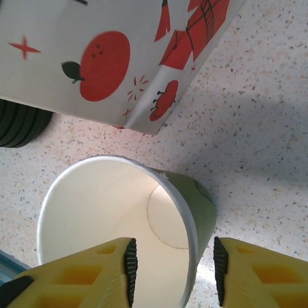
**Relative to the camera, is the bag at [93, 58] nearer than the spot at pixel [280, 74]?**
yep

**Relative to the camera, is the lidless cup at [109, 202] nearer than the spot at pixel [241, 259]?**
nope

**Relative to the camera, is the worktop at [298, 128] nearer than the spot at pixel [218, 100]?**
yep

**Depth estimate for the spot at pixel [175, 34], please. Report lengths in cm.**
16 cm

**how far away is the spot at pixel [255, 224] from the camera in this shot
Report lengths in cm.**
19 cm

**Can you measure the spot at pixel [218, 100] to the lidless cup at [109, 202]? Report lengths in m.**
0.12 m

